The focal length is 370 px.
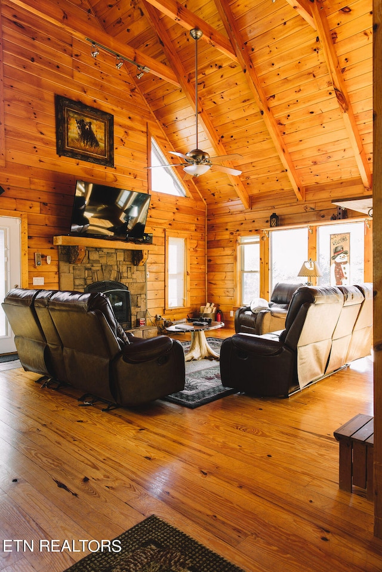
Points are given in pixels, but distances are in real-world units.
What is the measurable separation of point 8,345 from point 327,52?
6.06 meters

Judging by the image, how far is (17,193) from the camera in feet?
17.9

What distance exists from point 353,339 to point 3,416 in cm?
383

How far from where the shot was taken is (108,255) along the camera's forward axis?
256 inches

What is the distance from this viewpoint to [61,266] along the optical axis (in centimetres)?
587

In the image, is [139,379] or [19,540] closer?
[19,540]

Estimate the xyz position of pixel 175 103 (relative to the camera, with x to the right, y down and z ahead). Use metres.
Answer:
(-0.30, -3.48, 7.01)

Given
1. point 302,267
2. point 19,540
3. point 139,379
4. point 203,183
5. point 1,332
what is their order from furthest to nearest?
point 203,183, point 302,267, point 1,332, point 139,379, point 19,540

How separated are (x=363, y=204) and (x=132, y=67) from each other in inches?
198

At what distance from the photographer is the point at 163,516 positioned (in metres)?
1.80

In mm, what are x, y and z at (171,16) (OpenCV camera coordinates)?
(-249, -3359, 4566)

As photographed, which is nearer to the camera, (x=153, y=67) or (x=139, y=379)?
(x=139, y=379)

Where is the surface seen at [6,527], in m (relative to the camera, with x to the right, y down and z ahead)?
(-0.87, 1.14, 1.73)

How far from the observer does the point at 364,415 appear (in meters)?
2.30

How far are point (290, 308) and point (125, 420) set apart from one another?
175 centimetres

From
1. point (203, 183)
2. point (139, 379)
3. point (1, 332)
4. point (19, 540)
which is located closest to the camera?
point (19, 540)

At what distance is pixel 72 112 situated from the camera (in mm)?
6062

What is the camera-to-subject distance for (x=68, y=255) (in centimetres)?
595

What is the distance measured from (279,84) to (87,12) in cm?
366

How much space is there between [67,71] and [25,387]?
5058 mm

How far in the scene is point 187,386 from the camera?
3891 millimetres

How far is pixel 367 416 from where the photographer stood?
7.52 feet
